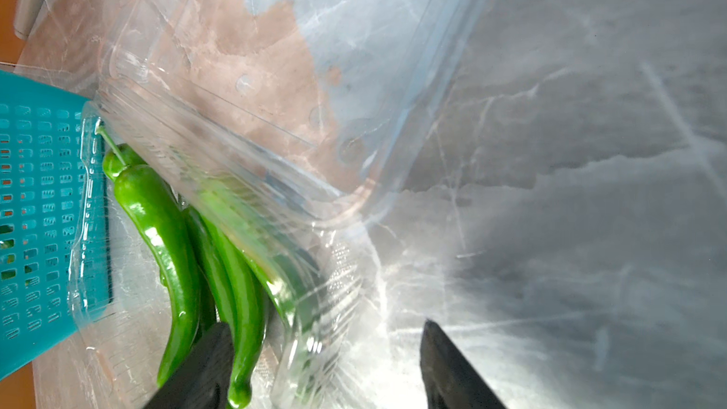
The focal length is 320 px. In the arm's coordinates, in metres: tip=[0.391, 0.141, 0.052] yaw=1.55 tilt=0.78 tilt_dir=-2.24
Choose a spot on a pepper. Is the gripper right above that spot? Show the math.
Pepper: at (143, 194)
Spot straight below the gripper: (388, 293)
Gap right in the picture ≈ -0.104 m
Gap up in the picture ≈ 0.034 m
Picture right, in the arm's axes = (cos(yaw), sin(yaw)) = (cos(1.55), sin(1.55)) = (0.021, 1.000)
Picture up, in the arm's axes = (-sin(yaw), cos(yaw)) = (-1.000, 0.021)
Move = gap right × picture right + gap up × picture up = -0.104 × (0.021, 1.000) + 0.034 × (-1.000, 0.021) = (-0.036, -0.103) m
Target = tip + move = (0.391, 0.141) + (-0.036, -0.103) = (0.355, 0.038) m
Distance to move = √((-0.036)² + (-0.103)²) = 0.109 m
Lined up (within 0.02 m)? 0.109 ≥ 0.02, so no
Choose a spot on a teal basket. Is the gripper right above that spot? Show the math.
Teal basket: at (5, 176)
Spot straight below the gripper: (388, 293)
Gap right in the picture ≈ -0.285 m
Gap up in the picture ≈ 0.034 m
Picture right, in the arm's axes = (cos(yaw), sin(yaw)) = (cos(1.55), sin(1.55)) = (0.021, 1.000)
Picture up, in the arm's axes = (-sin(yaw), cos(yaw)) = (-1.000, 0.021)
Move = gap right × picture right + gap up × picture up = -0.285 × (0.021, 1.000) + 0.034 × (-1.000, 0.021) = (-0.040, -0.284) m
Target = tip + move = (0.391, 0.141) + (-0.040, -0.284) = (0.351, -0.143) m
Distance to move = √((-0.040)² + (-0.284)²) = 0.287 m
Lined up (within 0.02 m)? 0.287 ≥ 0.02, so no
